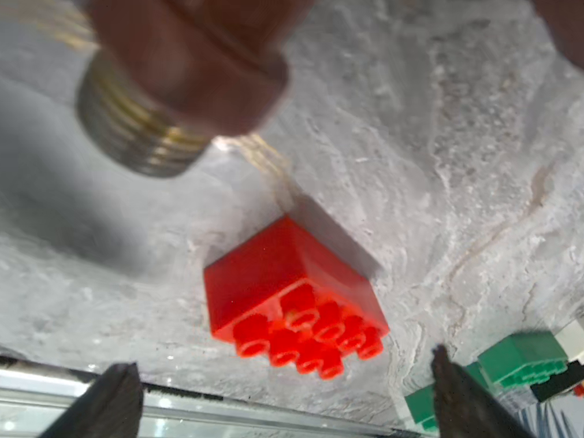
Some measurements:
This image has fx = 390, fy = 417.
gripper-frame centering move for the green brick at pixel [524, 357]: 16.5 centimeters right and 14.4 centimeters down
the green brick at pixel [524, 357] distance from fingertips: 25.1 centimeters
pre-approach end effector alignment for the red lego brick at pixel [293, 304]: 0.2 centimeters right and 0.9 centimeters up
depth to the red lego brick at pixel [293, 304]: 10.5 centimeters
